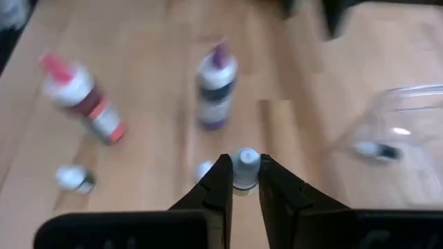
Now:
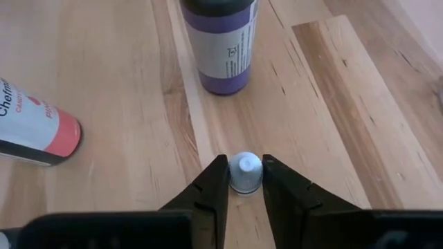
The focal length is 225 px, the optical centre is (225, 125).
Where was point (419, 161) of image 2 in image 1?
hidden
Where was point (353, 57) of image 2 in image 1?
[286, 125]
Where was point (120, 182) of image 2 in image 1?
[140, 163]
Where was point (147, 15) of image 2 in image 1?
[176, 71]
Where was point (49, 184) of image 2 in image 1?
[100, 155]
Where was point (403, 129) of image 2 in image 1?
[300, 171]
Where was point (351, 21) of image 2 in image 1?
[291, 105]
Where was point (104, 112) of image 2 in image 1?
[139, 122]
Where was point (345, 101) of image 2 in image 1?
[274, 149]
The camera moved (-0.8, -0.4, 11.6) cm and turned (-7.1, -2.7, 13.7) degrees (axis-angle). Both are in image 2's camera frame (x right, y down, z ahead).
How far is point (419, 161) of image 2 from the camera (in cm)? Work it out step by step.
Same point in image 1: hidden, so can't triangulate
Depth by eye ≈ 13.2 cm
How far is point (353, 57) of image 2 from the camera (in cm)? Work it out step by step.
Same point in image 1: (286, 125)
Lens distortion: small
Without the rotation = (286, 125) rotated by (7.1, 2.7, -13.7) degrees = (293, 81)
Parallax in x = 293 - 353 = -60 px
Pixels from centre = 293 - 225 = 68 px
Depth = (focal length · move right - pixels from centre · move ahead) / parallax = (225 · (-0.8) - 68 · 11.6) / (-60) = (-180 - 788.8) / (-60) = -968.8 / (-60) = 16.1 cm
